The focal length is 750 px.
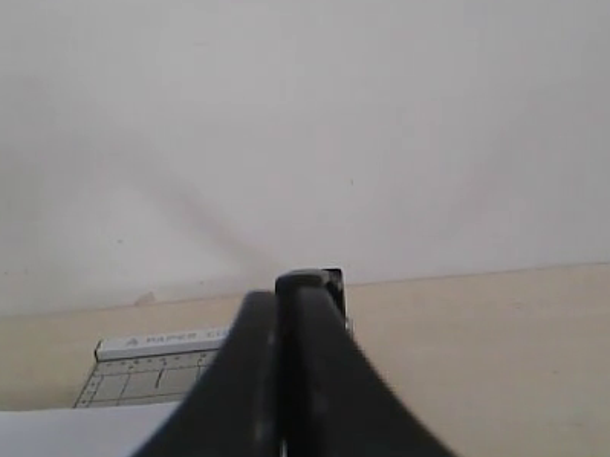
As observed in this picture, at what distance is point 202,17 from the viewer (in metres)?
0.61

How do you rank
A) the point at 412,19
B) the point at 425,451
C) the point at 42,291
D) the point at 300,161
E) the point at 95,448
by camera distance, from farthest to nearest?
the point at 42,291 > the point at 300,161 > the point at 412,19 > the point at 95,448 > the point at 425,451

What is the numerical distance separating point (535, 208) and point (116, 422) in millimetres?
387

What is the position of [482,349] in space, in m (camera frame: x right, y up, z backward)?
(0.132, -0.089, -0.582)

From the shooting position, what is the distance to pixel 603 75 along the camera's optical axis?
61.0cm

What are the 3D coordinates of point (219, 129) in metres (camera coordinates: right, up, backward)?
(-0.075, 0.086, -0.648)

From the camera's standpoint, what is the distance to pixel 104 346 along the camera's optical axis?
57.4 centimetres

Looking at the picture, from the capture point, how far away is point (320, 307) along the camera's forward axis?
110 millimetres

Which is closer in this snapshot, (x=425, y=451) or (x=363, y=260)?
(x=425, y=451)

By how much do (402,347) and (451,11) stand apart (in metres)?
0.27

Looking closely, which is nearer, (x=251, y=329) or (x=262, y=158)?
(x=251, y=329)

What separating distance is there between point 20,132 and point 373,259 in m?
0.34

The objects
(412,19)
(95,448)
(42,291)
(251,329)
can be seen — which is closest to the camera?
(251,329)

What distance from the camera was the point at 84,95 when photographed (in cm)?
64.3

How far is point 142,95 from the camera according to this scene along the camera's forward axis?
640mm

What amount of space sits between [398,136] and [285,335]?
555mm

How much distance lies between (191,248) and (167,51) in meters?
0.18

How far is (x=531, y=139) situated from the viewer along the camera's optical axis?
63.7 cm

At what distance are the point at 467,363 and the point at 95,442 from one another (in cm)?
26.3

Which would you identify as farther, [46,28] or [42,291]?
[42,291]

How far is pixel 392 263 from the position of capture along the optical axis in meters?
0.69

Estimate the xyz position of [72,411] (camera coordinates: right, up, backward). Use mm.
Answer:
(-151, -118, -507)

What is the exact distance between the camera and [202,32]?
613 millimetres
